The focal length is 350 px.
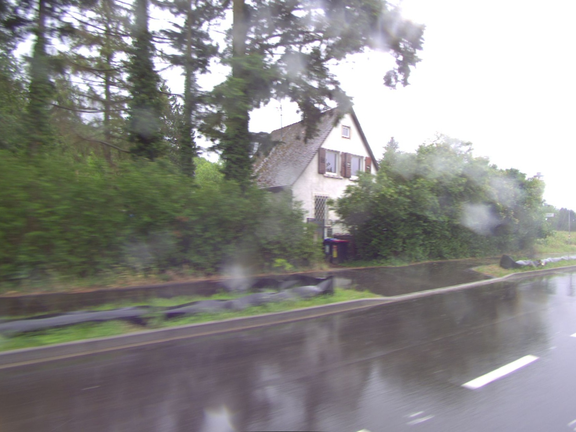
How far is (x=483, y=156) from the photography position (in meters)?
16.1

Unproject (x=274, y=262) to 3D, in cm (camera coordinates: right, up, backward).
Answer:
(-41, -140, -1109)

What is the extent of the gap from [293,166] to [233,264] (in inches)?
427

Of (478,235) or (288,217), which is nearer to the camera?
(288,217)

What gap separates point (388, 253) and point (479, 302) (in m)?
6.49

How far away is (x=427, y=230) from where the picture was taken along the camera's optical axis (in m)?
15.0

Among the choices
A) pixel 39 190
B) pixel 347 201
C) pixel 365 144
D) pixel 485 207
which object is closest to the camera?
pixel 39 190

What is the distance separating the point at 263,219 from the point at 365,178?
220 inches

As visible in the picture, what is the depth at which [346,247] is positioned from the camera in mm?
16335

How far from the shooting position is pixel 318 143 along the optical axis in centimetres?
2038

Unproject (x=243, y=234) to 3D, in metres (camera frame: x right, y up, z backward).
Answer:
(-1.25, -0.51, -10.00)

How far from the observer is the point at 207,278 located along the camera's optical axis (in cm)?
951

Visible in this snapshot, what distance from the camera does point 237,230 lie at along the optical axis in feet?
34.4

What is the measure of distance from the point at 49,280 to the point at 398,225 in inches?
442

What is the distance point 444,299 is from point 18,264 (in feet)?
50.2

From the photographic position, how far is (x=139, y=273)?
8.64 m

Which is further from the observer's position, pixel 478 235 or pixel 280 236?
pixel 478 235

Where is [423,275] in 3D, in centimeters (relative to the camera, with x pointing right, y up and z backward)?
(569, -239, -1488)

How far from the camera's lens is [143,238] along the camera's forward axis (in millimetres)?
8739

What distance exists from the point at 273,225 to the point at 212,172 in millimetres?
69442

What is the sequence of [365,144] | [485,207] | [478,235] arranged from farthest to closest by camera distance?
[365,144] → [478,235] → [485,207]

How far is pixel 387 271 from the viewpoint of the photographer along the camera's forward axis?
14.1 meters

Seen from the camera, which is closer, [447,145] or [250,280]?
[250,280]
